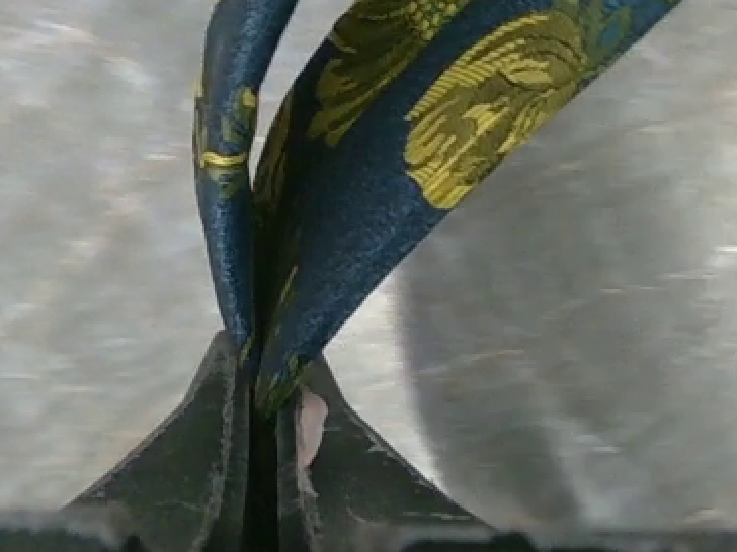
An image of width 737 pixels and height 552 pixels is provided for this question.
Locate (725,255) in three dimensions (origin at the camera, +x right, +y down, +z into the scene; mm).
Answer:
(75, -5, 195)

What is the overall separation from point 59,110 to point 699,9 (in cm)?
15.3

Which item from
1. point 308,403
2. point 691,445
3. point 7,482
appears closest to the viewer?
point 308,403

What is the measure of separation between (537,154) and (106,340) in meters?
0.123

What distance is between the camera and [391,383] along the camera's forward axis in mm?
218

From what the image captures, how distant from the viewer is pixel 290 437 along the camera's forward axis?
9.8 cm

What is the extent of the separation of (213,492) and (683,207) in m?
0.143

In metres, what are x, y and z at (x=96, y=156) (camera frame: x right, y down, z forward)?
(-0.071, -0.031, 0.221)

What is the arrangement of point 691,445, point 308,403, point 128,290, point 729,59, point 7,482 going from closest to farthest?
point 308,403 < point 729,59 < point 691,445 < point 128,290 < point 7,482

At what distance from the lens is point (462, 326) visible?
0.211m

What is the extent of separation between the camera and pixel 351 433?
0.326ft

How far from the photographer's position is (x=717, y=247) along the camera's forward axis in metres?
0.195

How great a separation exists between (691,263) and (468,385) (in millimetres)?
57

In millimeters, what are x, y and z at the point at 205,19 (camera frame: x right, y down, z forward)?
(-40, -62, 206)

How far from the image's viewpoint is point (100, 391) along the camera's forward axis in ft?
0.780

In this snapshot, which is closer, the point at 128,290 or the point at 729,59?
the point at 729,59

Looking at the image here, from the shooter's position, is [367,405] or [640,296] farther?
[367,405]

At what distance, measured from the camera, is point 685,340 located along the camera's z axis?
201 mm

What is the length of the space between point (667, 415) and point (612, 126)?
0.218 feet

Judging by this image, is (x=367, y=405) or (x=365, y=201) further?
(x=367, y=405)

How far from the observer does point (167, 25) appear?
0.684 feet

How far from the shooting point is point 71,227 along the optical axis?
227 mm

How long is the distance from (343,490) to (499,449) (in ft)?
0.454
